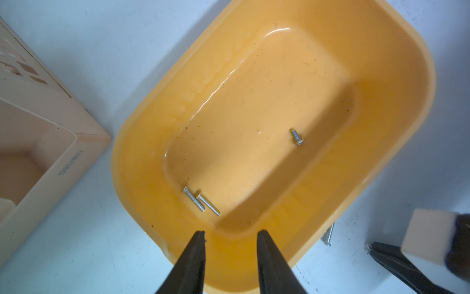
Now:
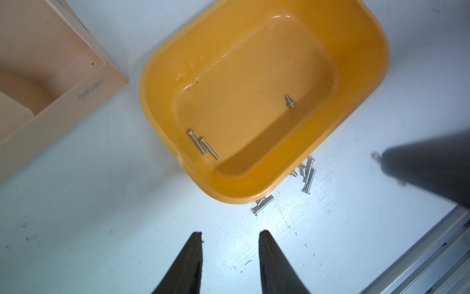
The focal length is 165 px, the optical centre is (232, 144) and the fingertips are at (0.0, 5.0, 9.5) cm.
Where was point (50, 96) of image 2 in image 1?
[37, 168]
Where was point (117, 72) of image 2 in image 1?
[95, 136]
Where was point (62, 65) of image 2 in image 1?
[42, 133]
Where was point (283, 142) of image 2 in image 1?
[293, 187]
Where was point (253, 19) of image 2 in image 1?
[244, 43]
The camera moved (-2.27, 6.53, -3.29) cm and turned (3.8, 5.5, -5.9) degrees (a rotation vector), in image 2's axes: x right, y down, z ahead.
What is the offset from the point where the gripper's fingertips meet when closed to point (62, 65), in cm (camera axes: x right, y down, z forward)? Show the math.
Match in image 1: (42, 133)
Lens distortion: small
With the camera's turn undone = (42, 133) rotated by (-3.8, -5.5, 5.9) degrees = (4, 121)
Shift in x = 4 − 62 = -58 px
Pixels from centre = 4 − 232 = -228 px
Depth = (focal length × move right − pixels from centre × move ahead) / shift = (165 × (-2.27) − (-228) × (-3.29)) / (-58) = (-374.55 − 750.12) / (-58) = -1124.67 / (-58) = 19.4 cm
Right of the camera ≈ -20.2 cm
Down from the camera ≈ -8.8 cm
From the fingertips = (right, down, depth) − fingertips = (-20.2, -8.8, 19.4) − (0.0, 5.0, 9.5) = (-20.2, -13.8, 9.9) cm
Between the fingers? no
